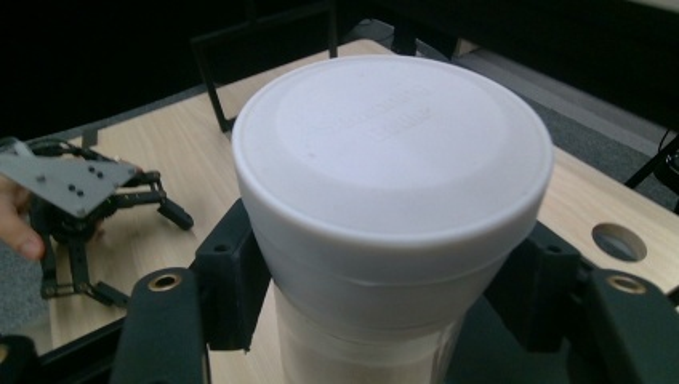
Input: please estimate depth for the point at <521, 263>
Output: 75 millimeters.
Input: what's the real distance the point at <245, 172> to the point at <594, 248>
Output: 404 millimeters.
Input: depth of the point at <245, 172>
Output: 59 millimeters.
Input: I want to know how far the point at <61, 320> is from the camera.
Output: 306 millimeters.
Input: Distance between the point at <601, 287> and the point at <346, 111> please
Output: 57 millimeters.
Input: Between the point at <372, 48> and the point at <346, 111>, which is further from where the shot was taken?
Output: The point at <372, 48>.
